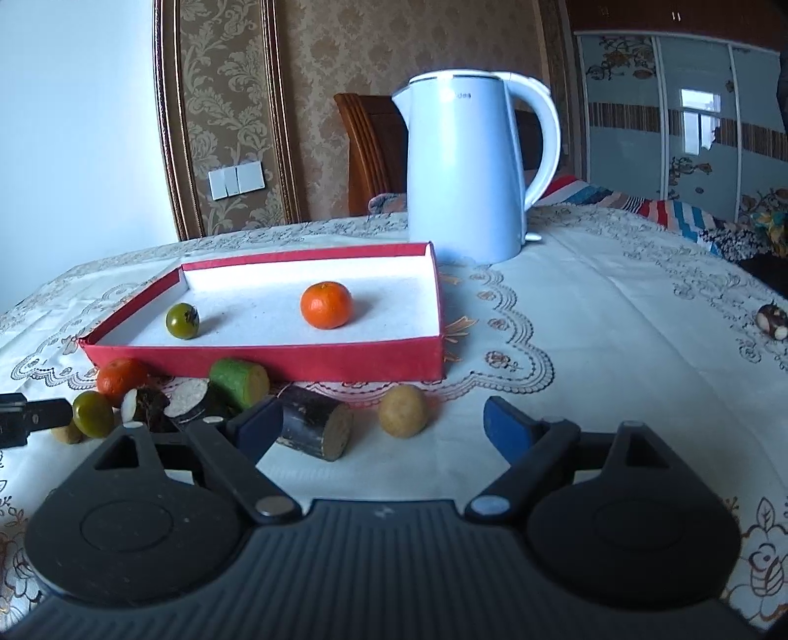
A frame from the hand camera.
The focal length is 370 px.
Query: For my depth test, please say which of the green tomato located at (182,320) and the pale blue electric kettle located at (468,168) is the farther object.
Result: The pale blue electric kettle
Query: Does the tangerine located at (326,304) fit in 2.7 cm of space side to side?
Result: Nope
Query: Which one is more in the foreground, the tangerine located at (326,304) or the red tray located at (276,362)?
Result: The red tray
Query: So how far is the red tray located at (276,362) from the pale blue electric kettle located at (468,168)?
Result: 30.5 cm
